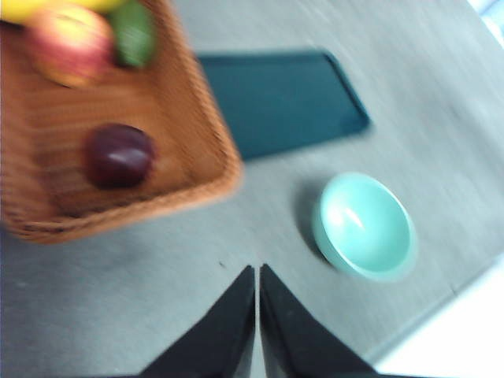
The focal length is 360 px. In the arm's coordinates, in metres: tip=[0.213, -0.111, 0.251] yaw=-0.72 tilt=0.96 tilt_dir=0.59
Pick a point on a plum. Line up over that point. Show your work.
Plum: at (119, 154)
Spot straight below the gripper: (165, 359)
Offset right in the image ≈ -0.069 m
Offset up in the image ≈ 0.144 m
Image right, in the arm's axes = (cos(yaw), sin(yaw)) = (cos(-0.72), sin(-0.72)) = (0.752, -0.659)
Image up, in the arm's axes = (-sin(yaw), cos(yaw)) = (0.659, 0.752)
Move = offset right × image right + offset up × image up = -0.069 × (0.752, -0.659) + 0.144 × (0.659, 0.752) = (0.043, 0.154) m
Target = tip + move = (0.213, -0.111) + (0.043, 0.154) = (0.256, 0.043) m
Distance to move = √(0.043² + 0.154²) = 0.160 m
Lined up before moving (within 0.02 m)? 0.160 ≥ 0.02, so no
